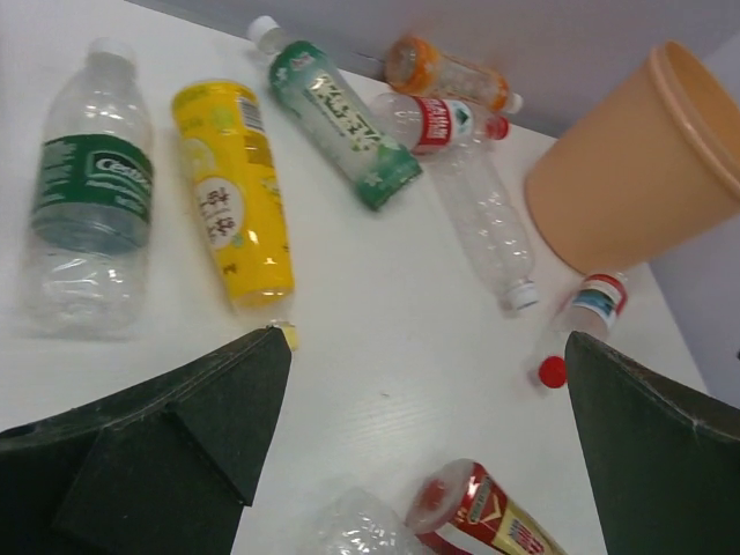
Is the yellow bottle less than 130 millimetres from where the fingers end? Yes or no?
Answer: no
